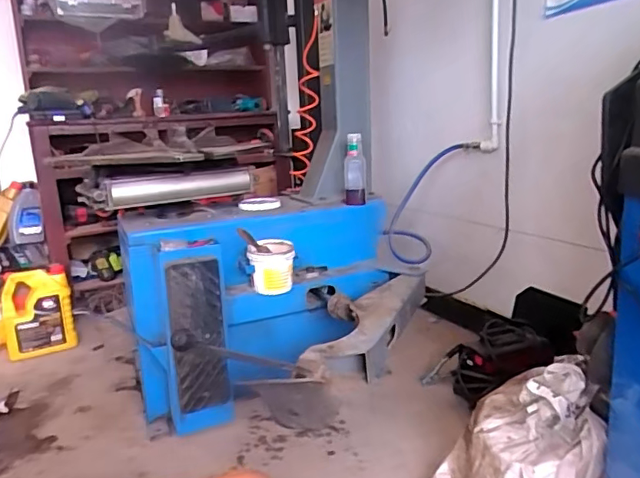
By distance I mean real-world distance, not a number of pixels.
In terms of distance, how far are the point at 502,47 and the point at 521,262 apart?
679 millimetres

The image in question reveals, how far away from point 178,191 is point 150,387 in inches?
19.83

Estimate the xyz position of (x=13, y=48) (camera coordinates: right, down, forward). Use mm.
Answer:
(-1187, -738, 1960)

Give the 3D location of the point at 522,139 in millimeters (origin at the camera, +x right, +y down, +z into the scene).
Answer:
(634, -314, 1619)

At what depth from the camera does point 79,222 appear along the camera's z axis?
210.0 cm

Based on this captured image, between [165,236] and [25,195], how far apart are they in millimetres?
1090

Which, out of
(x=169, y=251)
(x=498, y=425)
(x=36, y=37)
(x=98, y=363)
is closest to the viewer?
(x=498, y=425)

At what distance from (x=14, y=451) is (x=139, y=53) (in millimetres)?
1594

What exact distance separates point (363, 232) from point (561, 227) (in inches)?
24.04

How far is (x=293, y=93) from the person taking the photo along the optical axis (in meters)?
2.22

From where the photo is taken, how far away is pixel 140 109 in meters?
2.08

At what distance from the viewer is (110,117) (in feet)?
6.51

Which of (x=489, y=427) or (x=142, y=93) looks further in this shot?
(x=142, y=93)

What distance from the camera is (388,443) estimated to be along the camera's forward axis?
124.2 cm

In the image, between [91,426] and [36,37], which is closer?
[91,426]

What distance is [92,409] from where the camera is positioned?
1.45m

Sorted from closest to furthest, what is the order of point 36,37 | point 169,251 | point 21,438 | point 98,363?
point 169,251 → point 21,438 → point 98,363 → point 36,37

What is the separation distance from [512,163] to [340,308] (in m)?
0.78

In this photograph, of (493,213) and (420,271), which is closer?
(420,271)

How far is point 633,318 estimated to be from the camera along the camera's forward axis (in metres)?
0.76

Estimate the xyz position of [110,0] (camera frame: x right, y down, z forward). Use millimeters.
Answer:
(-817, -930, 1974)

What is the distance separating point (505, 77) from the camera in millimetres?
1587

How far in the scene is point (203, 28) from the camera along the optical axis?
243.8cm
